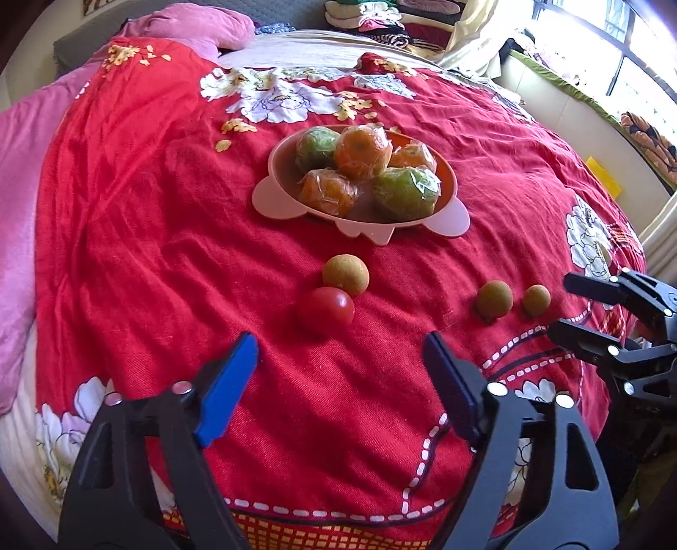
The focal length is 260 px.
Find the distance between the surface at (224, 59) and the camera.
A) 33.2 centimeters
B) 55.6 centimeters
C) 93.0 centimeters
B) 55.6 centimeters

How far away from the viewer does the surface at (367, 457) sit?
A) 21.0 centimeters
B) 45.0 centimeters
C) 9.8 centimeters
C) 9.8 centimeters

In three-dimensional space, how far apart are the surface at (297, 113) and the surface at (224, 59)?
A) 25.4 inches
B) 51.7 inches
A) 25.4 inches

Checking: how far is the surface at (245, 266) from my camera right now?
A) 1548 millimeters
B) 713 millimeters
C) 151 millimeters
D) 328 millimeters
C) 151 millimeters

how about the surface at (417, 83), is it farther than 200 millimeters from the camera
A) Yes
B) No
A) Yes

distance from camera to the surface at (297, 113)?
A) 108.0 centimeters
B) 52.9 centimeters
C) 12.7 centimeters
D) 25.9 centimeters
D) 25.9 centimeters

